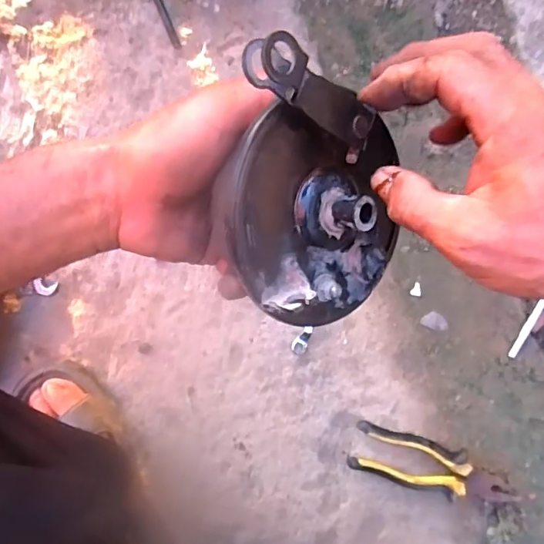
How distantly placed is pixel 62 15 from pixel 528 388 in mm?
702

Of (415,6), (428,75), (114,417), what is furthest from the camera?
(415,6)

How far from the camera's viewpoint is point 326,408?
569 millimetres

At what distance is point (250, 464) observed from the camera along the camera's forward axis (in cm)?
55.8

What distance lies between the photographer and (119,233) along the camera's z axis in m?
0.264

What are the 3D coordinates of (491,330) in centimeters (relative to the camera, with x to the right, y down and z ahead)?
(26.0, 7.0, 58.0)

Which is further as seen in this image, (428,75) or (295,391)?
(295,391)

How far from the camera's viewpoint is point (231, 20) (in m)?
0.581

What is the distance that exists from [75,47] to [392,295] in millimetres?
472

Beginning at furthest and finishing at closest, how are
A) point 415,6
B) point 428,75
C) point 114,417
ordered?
1. point 415,6
2. point 114,417
3. point 428,75

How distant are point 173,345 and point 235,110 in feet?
1.241

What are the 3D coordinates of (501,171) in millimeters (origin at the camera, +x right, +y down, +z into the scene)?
(100, -44, 214)

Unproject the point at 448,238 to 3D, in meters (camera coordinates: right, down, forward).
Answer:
(0.081, -0.015, 0.225)

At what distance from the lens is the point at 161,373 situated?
0.564 m

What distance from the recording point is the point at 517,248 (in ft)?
0.693

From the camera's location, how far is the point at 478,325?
0.581 metres

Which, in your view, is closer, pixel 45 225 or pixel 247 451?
pixel 45 225

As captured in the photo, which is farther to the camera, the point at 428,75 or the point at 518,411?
the point at 518,411

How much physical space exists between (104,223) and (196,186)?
0.053 metres

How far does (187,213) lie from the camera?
0.895 ft

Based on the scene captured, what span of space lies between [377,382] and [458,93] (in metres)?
0.408

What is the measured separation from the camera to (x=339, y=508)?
56.8cm

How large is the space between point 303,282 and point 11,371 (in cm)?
45.1
